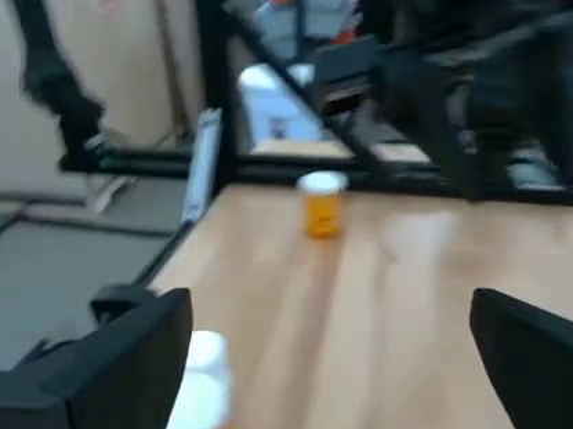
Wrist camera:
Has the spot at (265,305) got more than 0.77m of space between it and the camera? Nope
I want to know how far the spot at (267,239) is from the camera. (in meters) 0.514m
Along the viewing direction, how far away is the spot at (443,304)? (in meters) 0.405m
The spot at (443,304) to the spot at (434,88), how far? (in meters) 0.239m
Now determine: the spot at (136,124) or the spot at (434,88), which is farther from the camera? The spot at (136,124)
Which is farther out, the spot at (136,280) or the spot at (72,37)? The spot at (72,37)
